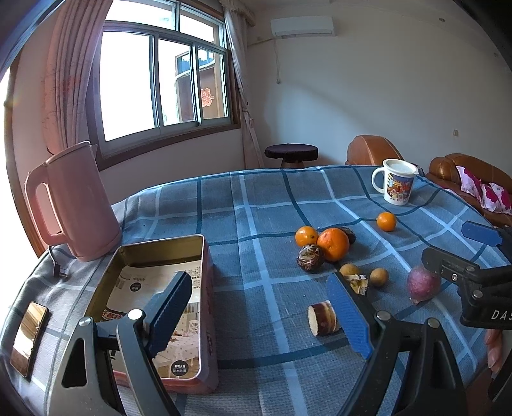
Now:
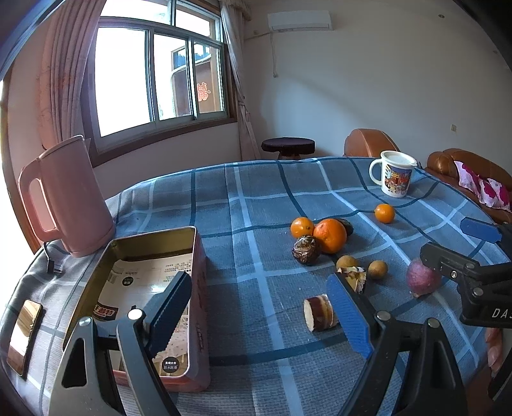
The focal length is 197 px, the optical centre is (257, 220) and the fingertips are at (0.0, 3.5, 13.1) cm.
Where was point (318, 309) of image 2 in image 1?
[321, 315]
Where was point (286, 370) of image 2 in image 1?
[291, 372]
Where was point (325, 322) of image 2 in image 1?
[329, 327]
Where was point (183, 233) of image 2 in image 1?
[191, 240]
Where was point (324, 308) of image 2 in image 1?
[328, 314]
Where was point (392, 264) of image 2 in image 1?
[393, 271]
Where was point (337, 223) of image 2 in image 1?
[340, 232]
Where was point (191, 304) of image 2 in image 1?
[201, 310]
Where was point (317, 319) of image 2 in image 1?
[321, 325]
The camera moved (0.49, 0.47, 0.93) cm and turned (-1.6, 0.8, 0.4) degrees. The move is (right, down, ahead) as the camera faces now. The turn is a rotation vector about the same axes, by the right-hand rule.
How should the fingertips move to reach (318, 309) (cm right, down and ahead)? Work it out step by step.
Same point in image 1: (321, 315)
Lens distortion: too large to triangulate
Estimated depth: about 15.5 cm
Right of the camera: about 5.3 cm
Down from the camera: about 7.8 cm
Offset = (right, down, depth) - fingertips = (5.3, 7.8, 15.5) - (0.0, 3.5, 13.1) = (5.3, 4.3, 2.4) cm
Between the fingers? no
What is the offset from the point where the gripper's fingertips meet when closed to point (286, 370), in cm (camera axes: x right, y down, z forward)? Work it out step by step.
Same point in image 1: (291, 372)
Lens distortion: too large to triangulate
Estimated depth: about 13.2 cm
Right of the camera: about 2.5 cm
Down from the camera: about 12.8 cm
Offset = (right, down, depth) - fingertips = (2.5, 12.8, 13.2) - (0.0, 3.5, 13.1) = (2.5, 9.3, 0.1) cm
Between the fingers? no
